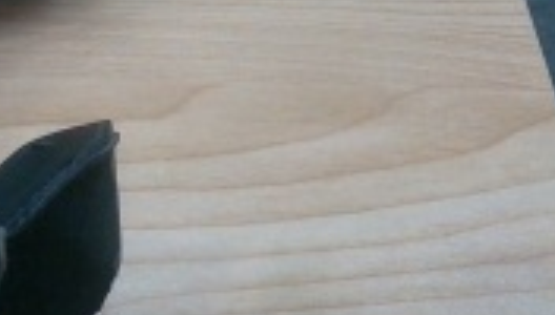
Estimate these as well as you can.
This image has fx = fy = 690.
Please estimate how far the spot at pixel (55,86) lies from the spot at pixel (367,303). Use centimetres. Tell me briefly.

Approximately 10.2cm.

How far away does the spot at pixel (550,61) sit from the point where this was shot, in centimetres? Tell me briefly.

Depth: 111.0cm.

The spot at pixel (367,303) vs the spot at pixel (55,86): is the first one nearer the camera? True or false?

True.

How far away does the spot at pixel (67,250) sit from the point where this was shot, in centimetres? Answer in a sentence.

The camera is 8.1cm from the spot at pixel (67,250).

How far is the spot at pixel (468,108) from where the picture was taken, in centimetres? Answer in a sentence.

I'd say 17.4cm.

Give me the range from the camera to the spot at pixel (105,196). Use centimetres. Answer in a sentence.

Its depth is about 9.2cm.

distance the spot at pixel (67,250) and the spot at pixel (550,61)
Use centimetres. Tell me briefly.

Estimated: 114.7cm.

